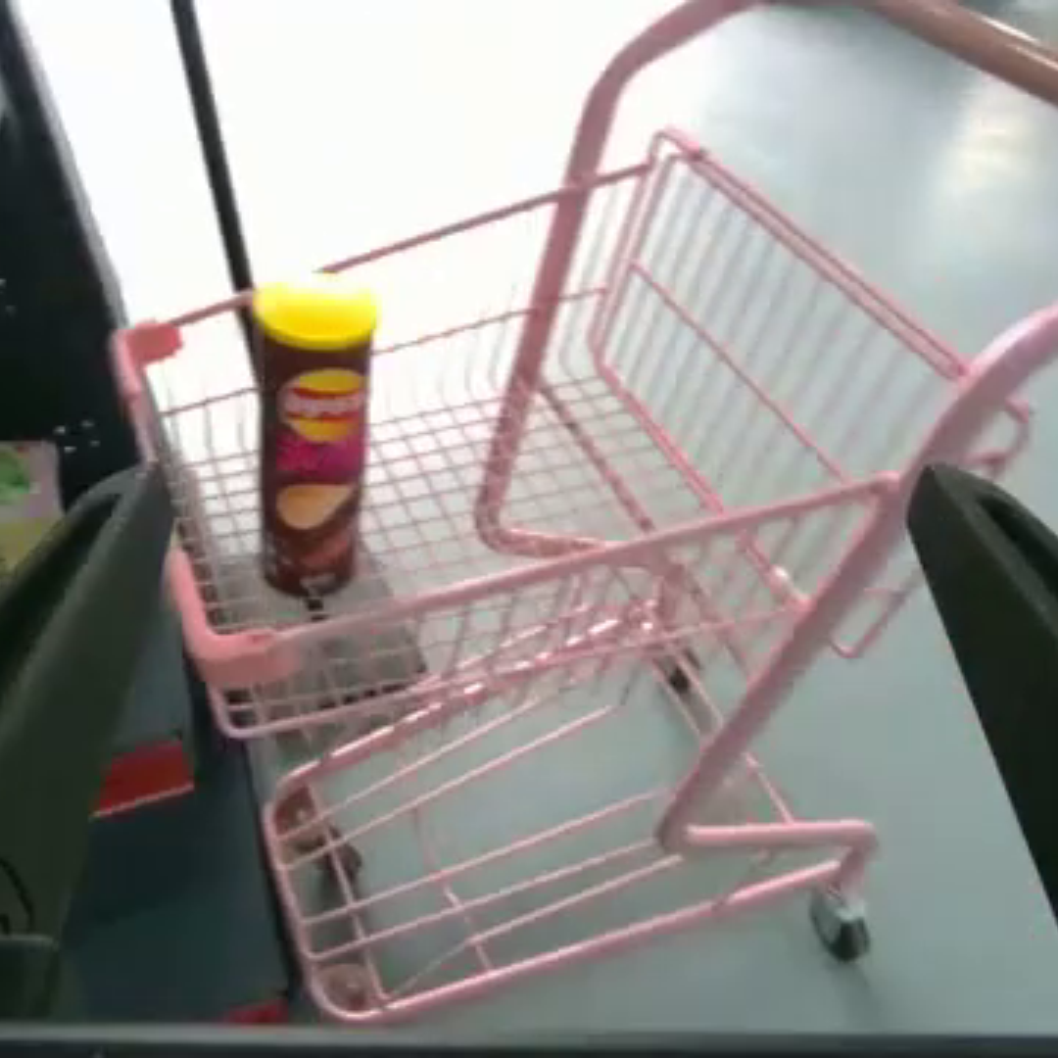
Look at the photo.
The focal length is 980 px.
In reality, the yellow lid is 6.7 centimeters wide.
